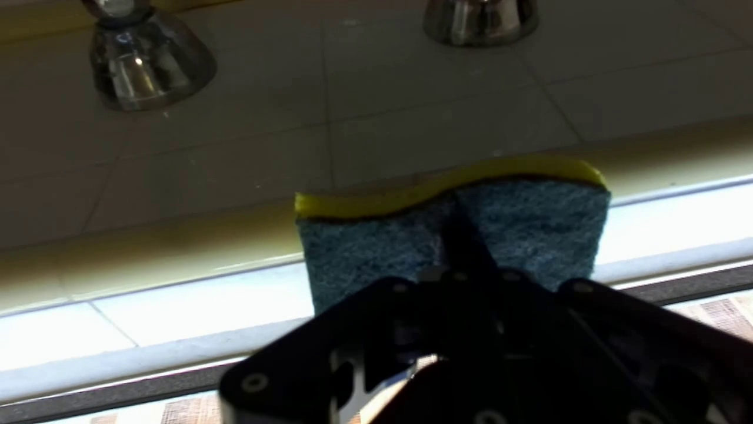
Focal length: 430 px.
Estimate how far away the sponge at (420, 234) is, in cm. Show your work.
Actual size ~ 11.3 cm
Edges: (302, 247), (607, 214)
Size in the image = sqrt((607 - 302)**2 + (247 - 214)**2) = 307 px
Distance from the camera = focal length * actual size / size in the image = 430 * 11.3 / 307 = 15.8 cm
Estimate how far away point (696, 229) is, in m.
0.204
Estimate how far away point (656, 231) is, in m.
0.201
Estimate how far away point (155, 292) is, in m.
0.185
